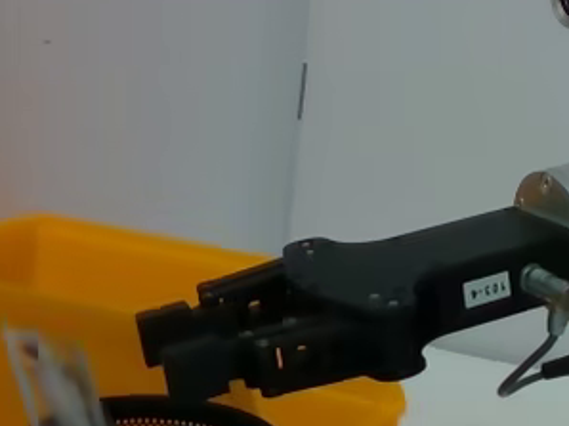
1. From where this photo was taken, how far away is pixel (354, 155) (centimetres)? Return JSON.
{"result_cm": 90.7}
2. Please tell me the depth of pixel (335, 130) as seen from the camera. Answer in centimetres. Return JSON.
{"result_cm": 91.0}
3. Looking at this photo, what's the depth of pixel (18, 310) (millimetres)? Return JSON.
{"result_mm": 477}
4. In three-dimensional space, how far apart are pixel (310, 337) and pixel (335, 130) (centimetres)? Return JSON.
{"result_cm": 54.1}
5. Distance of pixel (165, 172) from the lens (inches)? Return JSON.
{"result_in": 29.6}
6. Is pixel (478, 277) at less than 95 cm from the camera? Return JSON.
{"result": true}
